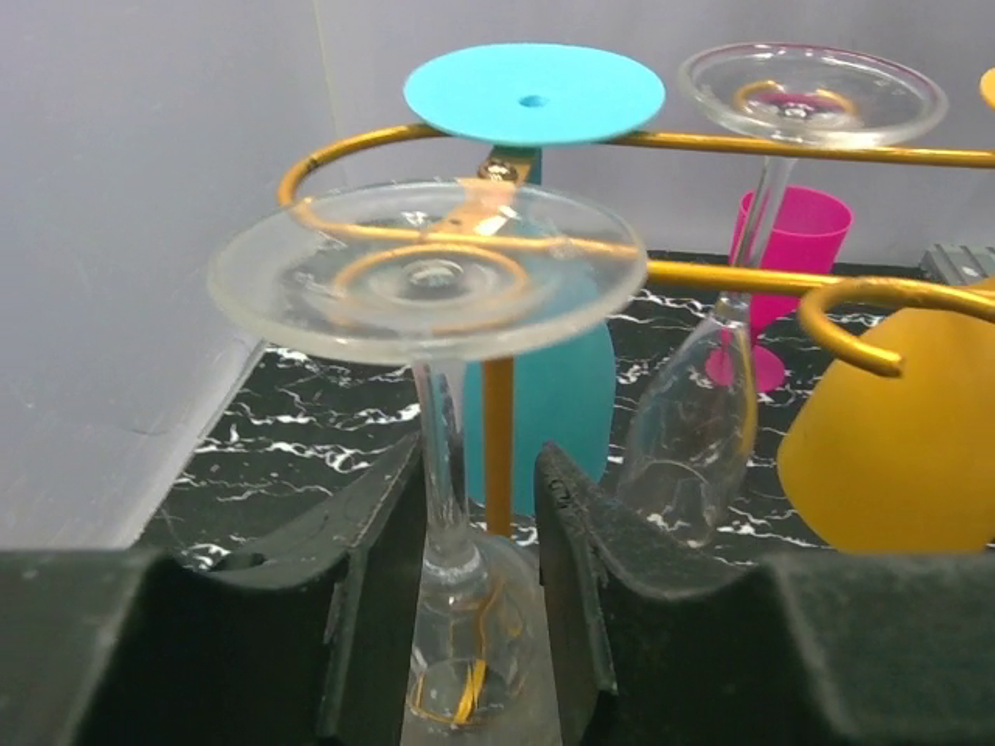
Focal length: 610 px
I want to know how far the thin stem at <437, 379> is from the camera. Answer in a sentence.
Seen from the camera, the thin stem at <437, 379> lies at a depth of 11.1 centimeters.
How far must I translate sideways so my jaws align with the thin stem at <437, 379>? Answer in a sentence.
The horizontal offset in the image from the tool tip to the thin stem at <437, 379> is 0.7 centimeters to the left.
